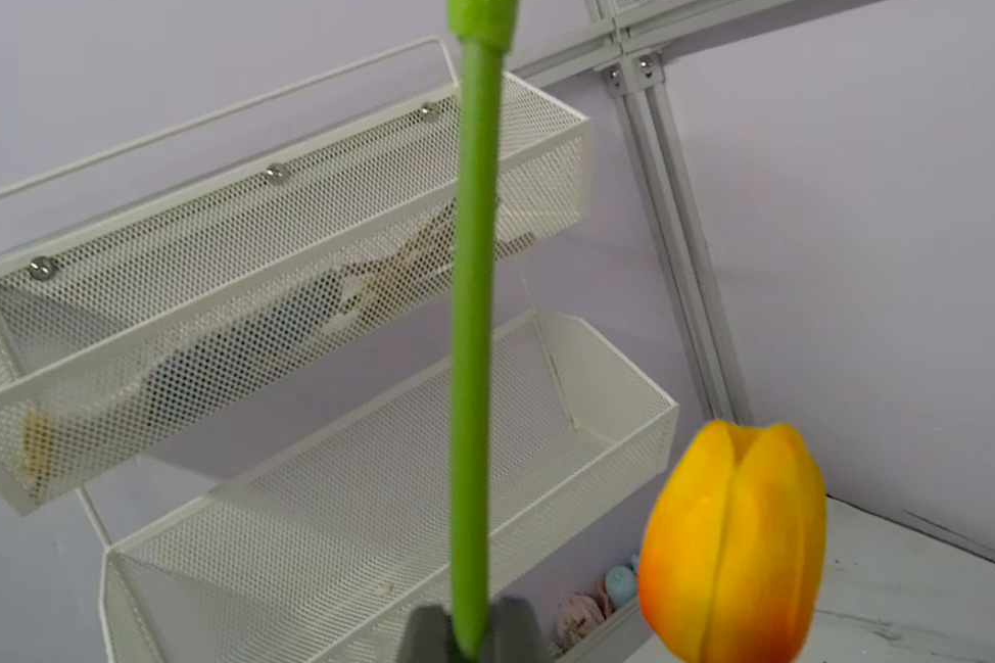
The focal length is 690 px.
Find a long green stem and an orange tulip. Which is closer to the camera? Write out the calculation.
Long green stem: pixel (479, 60), depth ≈ 7.7 cm
Orange tulip: pixel (731, 554), depth ≈ 12.1 cm
Depths: 7.7 < 12.1
Answer: long green stem
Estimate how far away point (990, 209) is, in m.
0.386
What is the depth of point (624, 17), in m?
0.548
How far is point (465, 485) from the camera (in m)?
0.087
